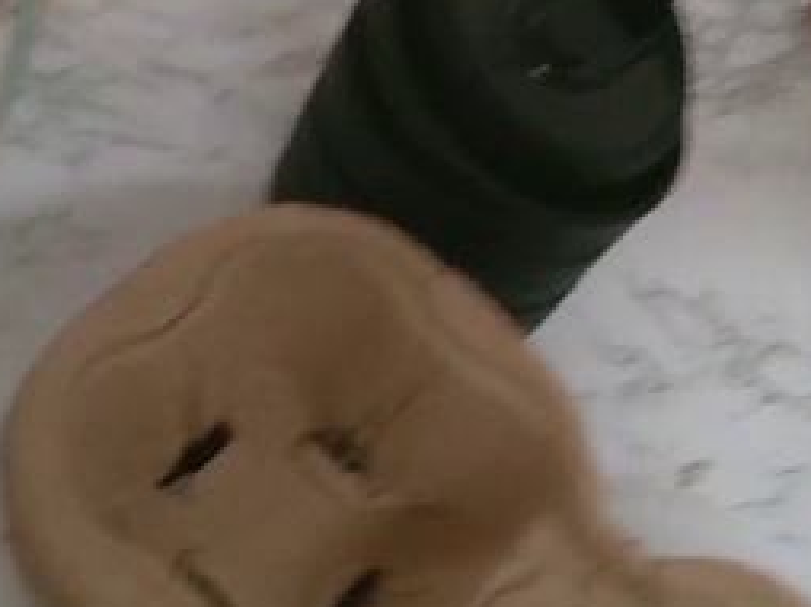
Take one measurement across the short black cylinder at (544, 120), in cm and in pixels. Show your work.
Actual size ≈ 8.8 cm
Edges: (348, 20), (672, 186)
Size in pixels = √((672 - 348)² + (186 - 20)²) = 364 px
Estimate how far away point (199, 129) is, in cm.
35.6
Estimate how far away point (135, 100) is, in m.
0.355
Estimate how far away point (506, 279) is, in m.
0.304
